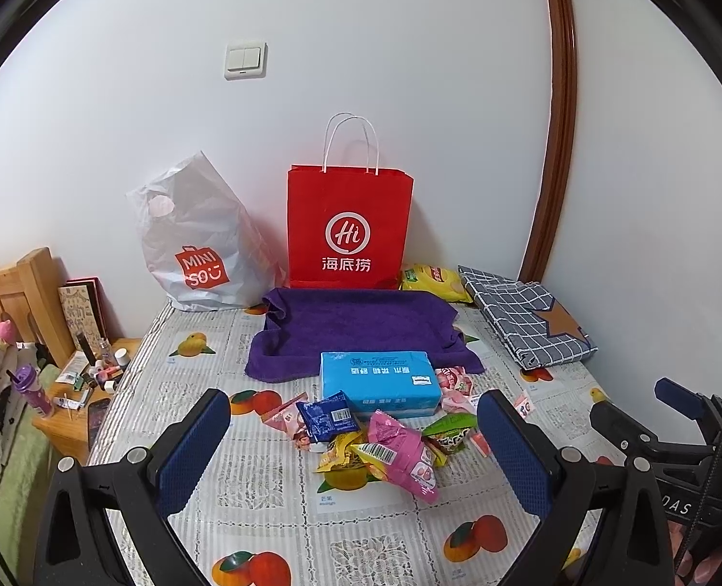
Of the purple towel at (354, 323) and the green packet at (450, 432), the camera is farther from the purple towel.
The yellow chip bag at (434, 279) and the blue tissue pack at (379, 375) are thirty-six centimetres apart.
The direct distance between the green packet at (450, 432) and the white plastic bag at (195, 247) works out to fifty centimetres.
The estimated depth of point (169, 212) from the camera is thirty-nine centimetres.
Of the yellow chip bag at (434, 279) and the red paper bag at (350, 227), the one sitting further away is the yellow chip bag.
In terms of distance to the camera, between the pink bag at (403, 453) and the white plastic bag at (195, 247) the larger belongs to the white plastic bag.
